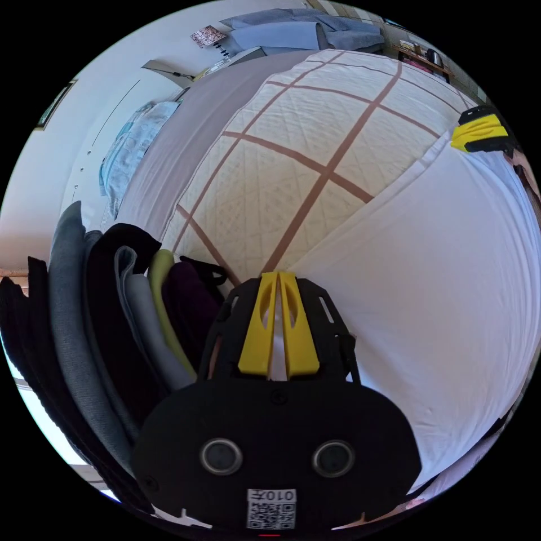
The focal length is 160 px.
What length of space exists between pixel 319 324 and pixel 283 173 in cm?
16.6

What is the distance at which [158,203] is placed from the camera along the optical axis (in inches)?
11.54

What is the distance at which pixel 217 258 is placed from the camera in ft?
0.640

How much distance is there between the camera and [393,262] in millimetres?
108

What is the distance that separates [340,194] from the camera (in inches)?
5.27

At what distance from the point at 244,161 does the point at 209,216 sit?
9.2 cm

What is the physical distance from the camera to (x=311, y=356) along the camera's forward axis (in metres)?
0.065

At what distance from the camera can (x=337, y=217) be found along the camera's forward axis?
0.136 metres

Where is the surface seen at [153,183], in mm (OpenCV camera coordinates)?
(-347, -266, 332)

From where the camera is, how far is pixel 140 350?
0.279ft

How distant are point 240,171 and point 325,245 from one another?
0.509 ft

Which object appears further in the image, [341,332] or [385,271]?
[385,271]

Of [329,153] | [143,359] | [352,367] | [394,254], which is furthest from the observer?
[329,153]

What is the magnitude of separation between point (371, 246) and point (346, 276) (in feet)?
0.114

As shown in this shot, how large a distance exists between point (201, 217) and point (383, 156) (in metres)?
0.249

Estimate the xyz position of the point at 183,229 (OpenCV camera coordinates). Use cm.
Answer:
(-14.6, -7.6, 23.1)

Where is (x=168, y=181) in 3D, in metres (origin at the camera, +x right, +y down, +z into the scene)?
(-0.243, -0.221, 0.282)

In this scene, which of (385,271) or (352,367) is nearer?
(352,367)

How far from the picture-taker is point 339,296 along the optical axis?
0.427 ft

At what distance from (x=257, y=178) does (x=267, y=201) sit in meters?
0.039

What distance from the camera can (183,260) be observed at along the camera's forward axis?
215mm

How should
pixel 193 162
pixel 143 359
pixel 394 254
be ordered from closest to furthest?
pixel 143 359 → pixel 394 254 → pixel 193 162
